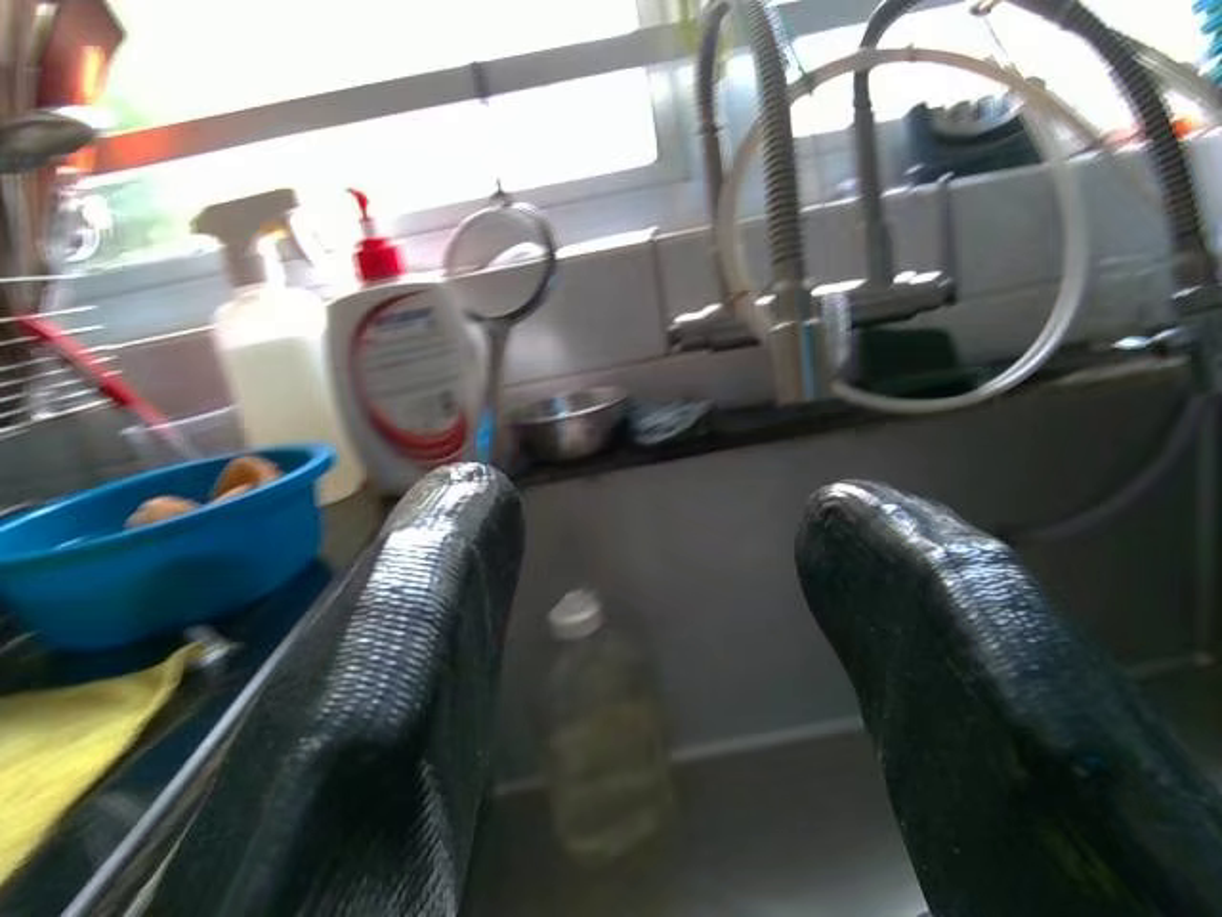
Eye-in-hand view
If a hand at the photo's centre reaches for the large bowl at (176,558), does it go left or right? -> left
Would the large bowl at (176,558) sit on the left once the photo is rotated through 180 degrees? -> no
